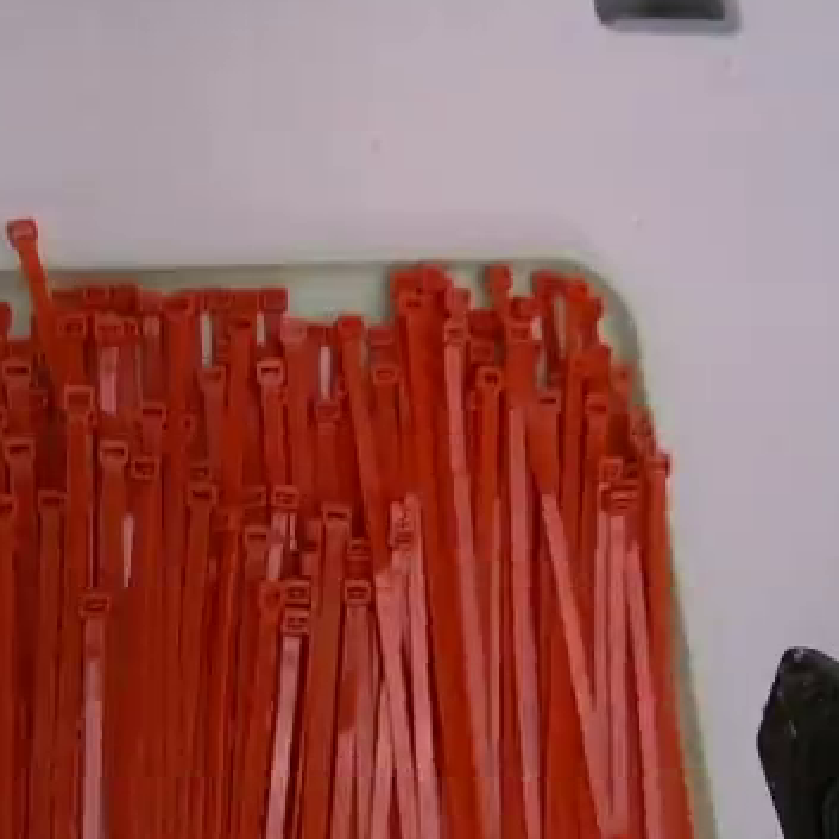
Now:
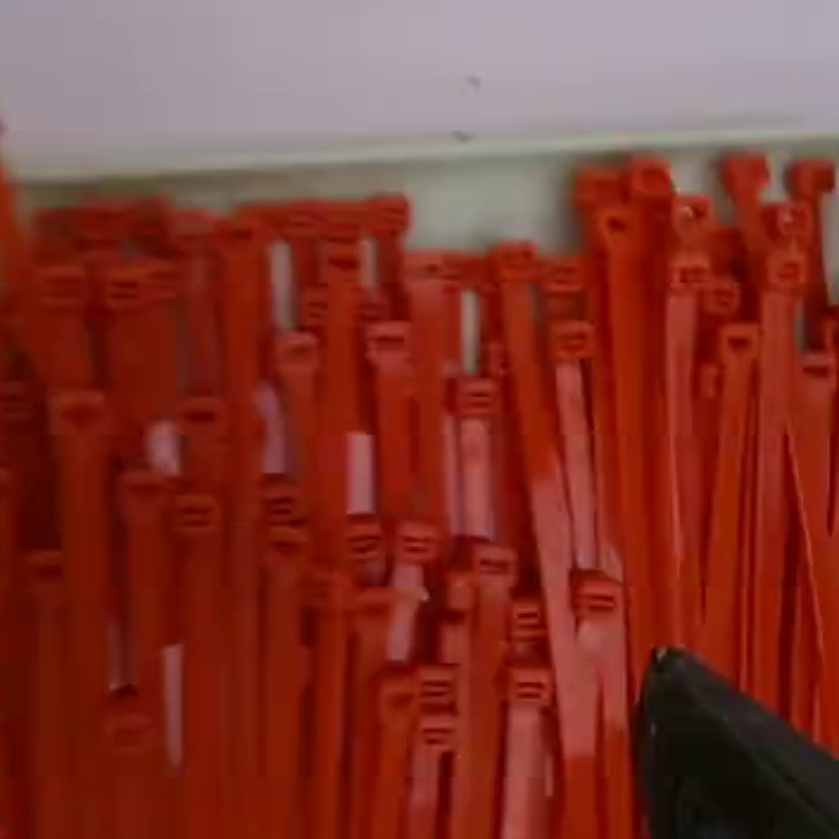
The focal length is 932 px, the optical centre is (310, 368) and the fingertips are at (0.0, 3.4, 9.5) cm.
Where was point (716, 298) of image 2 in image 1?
[478, 351]
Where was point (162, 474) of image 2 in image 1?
[126, 442]
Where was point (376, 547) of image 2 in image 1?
[260, 499]
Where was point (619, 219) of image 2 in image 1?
[414, 300]
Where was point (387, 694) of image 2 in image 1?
[264, 593]
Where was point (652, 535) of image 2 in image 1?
[439, 500]
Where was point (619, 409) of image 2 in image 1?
[416, 418]
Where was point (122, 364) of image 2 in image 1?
[104, 375]
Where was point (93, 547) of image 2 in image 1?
[82, 484]
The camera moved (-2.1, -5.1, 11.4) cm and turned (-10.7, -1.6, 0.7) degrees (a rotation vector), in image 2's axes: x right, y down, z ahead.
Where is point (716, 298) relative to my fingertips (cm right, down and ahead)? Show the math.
Same point in image 1: (478, 351)
Lens distortion: small
Corrected for the turn = (478, 351) rotated by (10.7, 1.6, -0.7) degrees = (508, 171)
Parallax in x = 508 - 716 = -208 px
Pixels from centre = 508 - 310 = 198 px
Depth = (focal length × move right - pixels from centre × move ahead) / parallax = (932 × (-2.1) - 198 × 11.4) / (-208) = (-1957.2 - 2257.2) / (-208) = -4214.4 / (-208) = 20.3 cm
Right of the camera = (x - centre x) × depth / focal length = (716 - 310) × 20.3 / 932 = 8.8 cm
Down from the camera = (y - centre y) × depth / focal length = (298 - 368) × 20.3 / 932 = -1.5 cm
Offset = (right, down, depth) - fingertips = (8.8, -1.5, 20.3) - (0.0, 3.4, 9.5) = (8.8, -4.9, 10.8) cm
Is that point where the fingertips would close? no
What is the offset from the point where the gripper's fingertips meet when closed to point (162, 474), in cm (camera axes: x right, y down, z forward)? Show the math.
Same point in image 1: (126, 442)
Lens distortion: small
Corrected for the turn = (126, 442) rotated by (10.7, 1.6, -0.7) degrees = (152, 270)
Parallax in y = 270 - 474 = -204 px
Pixels from centre = 270 - 368 = -98 px
Depth = (focal length × move down - pixels from centre × move ahead) / parallax = (932 × (-5.1) - (-98) × 11.4) / (-204) = (-4753.2 - (-1117.2)) / (-204) = -3636 / (-204) = 17.8 cm
Right of the camera = (x - centre x) × depth / focal length = (162 - 310) × 17.8 / 932 = -2.8 cm
Down from the camera = (y - centre y) × depth / focal length = (474 - 368) × 17.8 / 932 = 2.0 cm
Offset = (right, down, depth) - fingertips = (-2.8, 2.0, 17.8) - (0.0, 3.4, 9.5) = (-2.8, -1.4, 8.3) cm
Is that point where the fingertips would close? no
